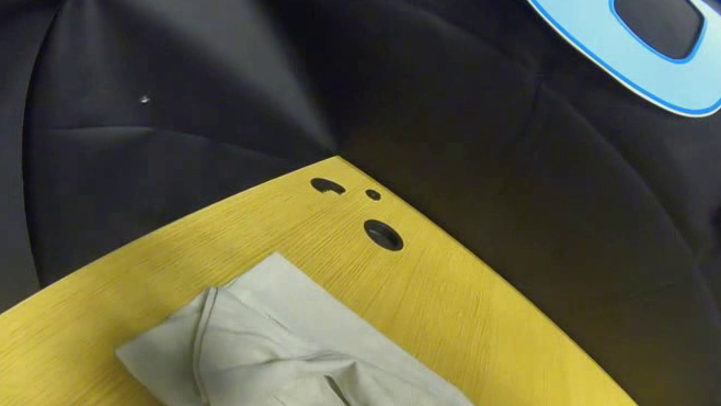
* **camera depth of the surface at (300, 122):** 553 millimeters.
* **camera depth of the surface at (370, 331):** 268 millimeters.
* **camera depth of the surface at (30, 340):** 113 millimeters.
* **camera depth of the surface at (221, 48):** 456 millimeters.
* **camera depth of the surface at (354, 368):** 209 millimeters.
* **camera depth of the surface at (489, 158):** 438 millimeters.
